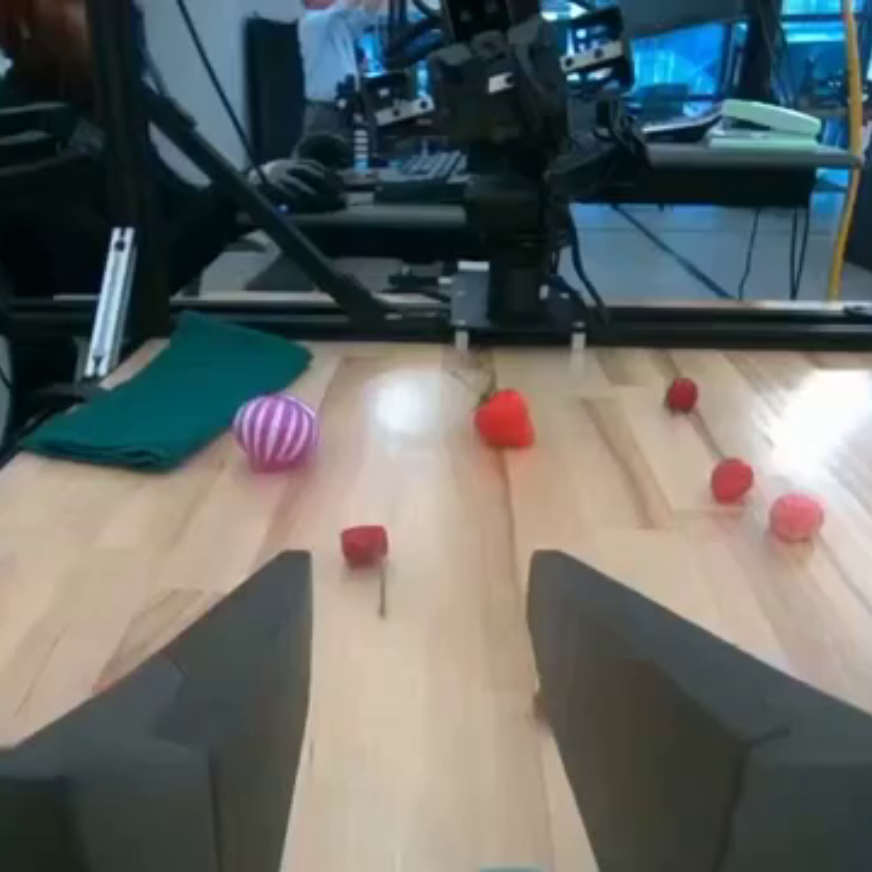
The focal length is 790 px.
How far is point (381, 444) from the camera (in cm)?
54.4
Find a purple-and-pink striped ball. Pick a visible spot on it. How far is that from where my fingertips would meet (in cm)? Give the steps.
Where the fingertips would meet: pixel (433, 573), depth ≈ 10.9 cm
Purple-and-pink striped ball: pixel (274, 422), depth ≈ 50.2 cm
Ahead = object depth − fingertip depth = 50.2 − 10.9 = 39.3 cm
Right of the fingertips ≈ -6.3 cm
Down from the fingertips ≈ -3.0 cm
Straight-line distance = √(ahead² + right² + down²) = √(39.3² + (-6.3)² + (-3.0)²) = 39.9 cm
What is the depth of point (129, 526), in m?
0.447
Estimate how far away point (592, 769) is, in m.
0.085
